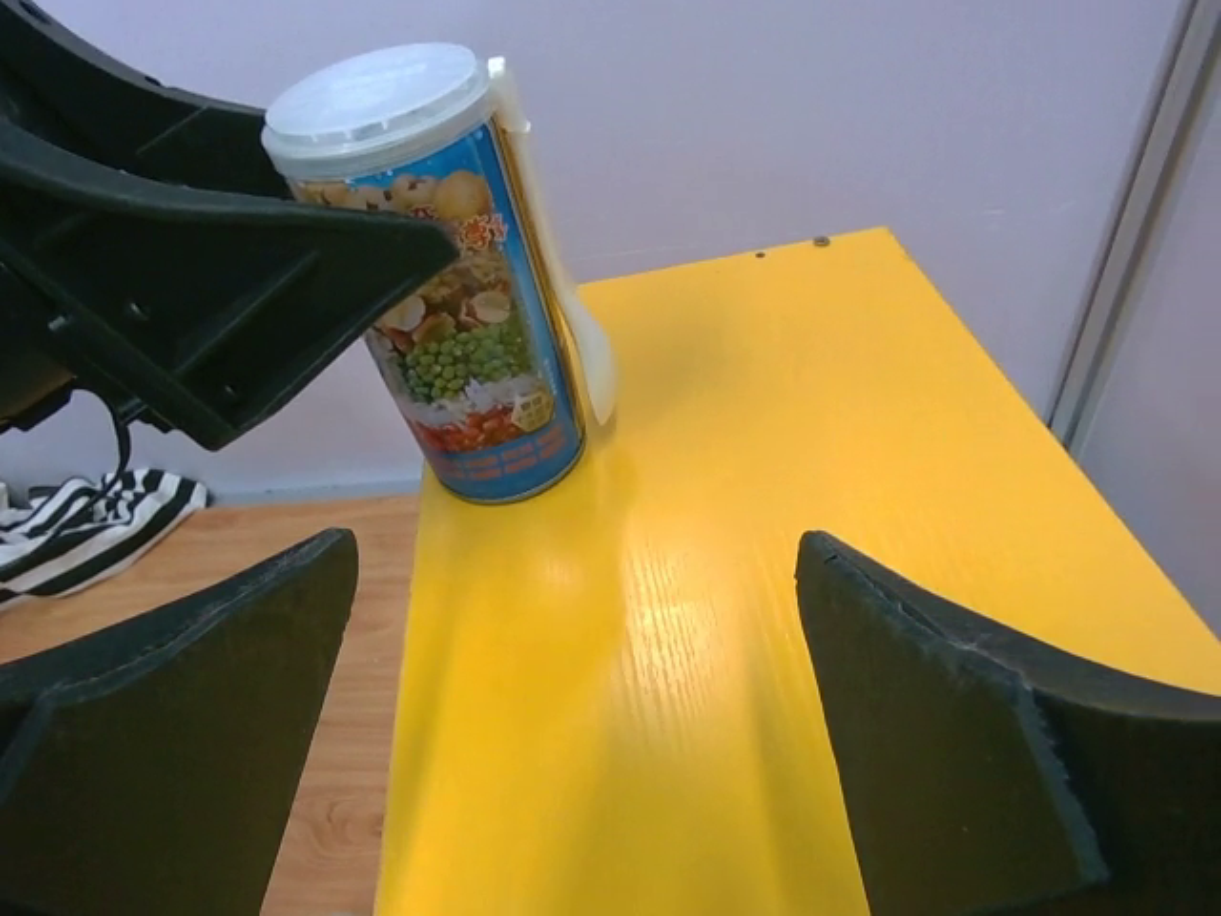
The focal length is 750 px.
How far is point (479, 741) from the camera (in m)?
0.217
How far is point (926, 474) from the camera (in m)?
0.262
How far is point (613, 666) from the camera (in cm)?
22.8
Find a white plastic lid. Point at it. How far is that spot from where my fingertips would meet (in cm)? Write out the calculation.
Where the fingertips would meet: at (572, 551), depth ≈ 14.9 cm
White plastic lid: at (374, 113), depth ≈ 18.7 cm
Forward = object depth - fingertip depth = 18.7 - 14.9 = 3.8 cm
Right of the fingertips ≈ -5.2 cm
Down from the fingertips ≈ -10.6 cm
Total distance = √(forward² + right² + down²) = √(3.8² + (-5.2)² + (-10.6)²) = 12.4 cm
